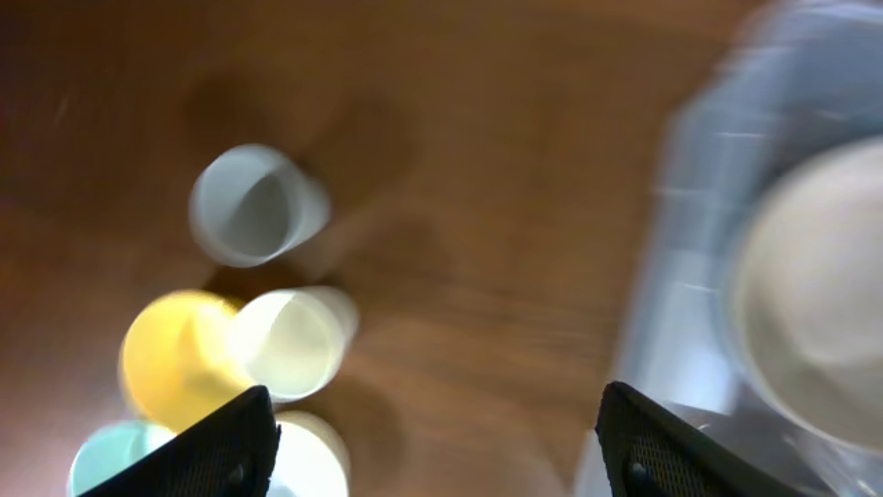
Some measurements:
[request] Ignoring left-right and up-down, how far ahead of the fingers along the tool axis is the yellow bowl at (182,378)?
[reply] Approx. 23.7 cm
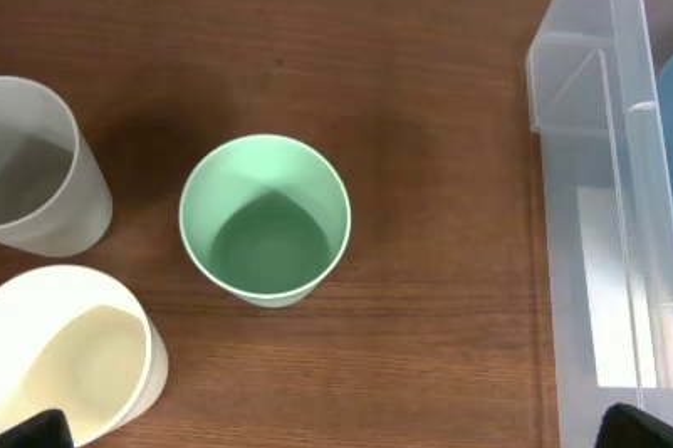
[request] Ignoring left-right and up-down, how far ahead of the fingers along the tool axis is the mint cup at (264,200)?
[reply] Approx. 22.4 cm
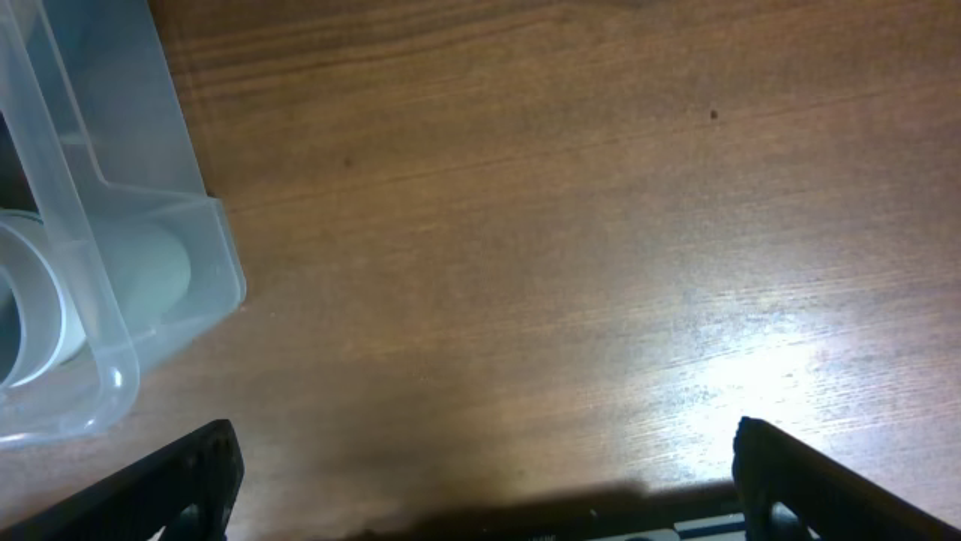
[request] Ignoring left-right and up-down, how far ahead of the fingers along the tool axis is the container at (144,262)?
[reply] Approx. 17.2 cm
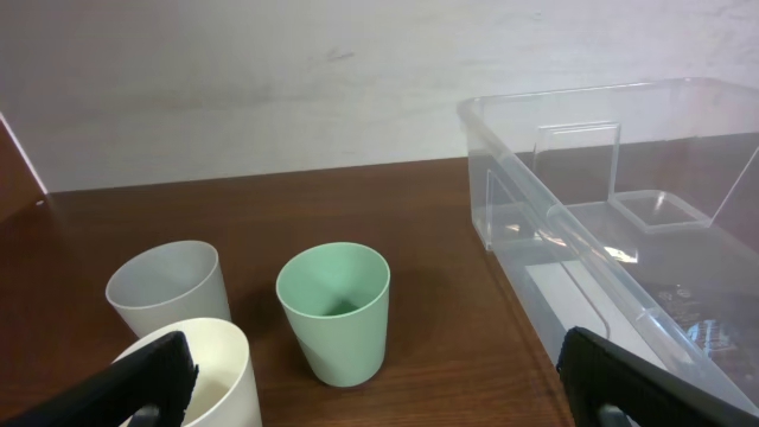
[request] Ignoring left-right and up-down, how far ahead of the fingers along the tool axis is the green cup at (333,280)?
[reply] Approx. 18.0 cm
